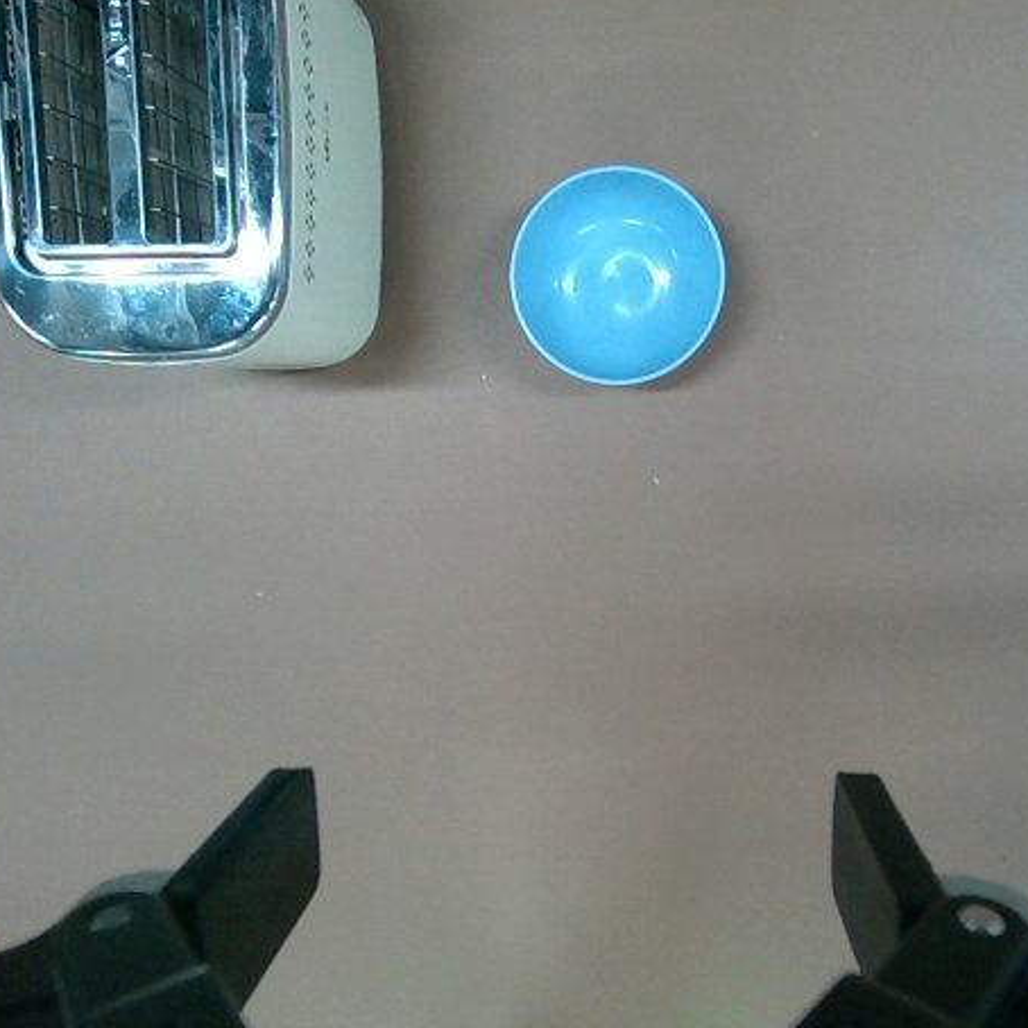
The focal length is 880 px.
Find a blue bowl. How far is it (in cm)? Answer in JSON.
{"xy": [619, 252], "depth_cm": 57.7}
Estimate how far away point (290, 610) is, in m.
0.626
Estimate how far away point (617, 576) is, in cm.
61.8
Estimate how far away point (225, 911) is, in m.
0.118
